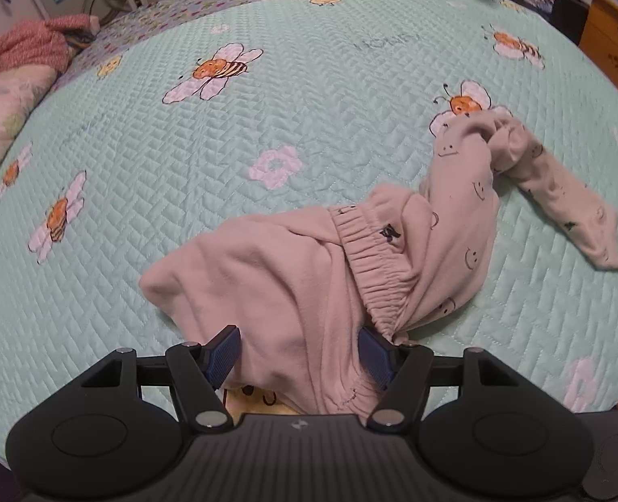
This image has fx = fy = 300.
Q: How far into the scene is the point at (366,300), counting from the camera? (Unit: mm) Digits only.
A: 140
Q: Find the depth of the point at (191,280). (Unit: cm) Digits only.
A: 16.4
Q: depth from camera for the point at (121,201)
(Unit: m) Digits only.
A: 0.295
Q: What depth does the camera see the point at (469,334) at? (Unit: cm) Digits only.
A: 18.9
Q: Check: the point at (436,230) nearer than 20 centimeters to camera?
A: Yes
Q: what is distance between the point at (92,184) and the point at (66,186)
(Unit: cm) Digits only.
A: 7.5
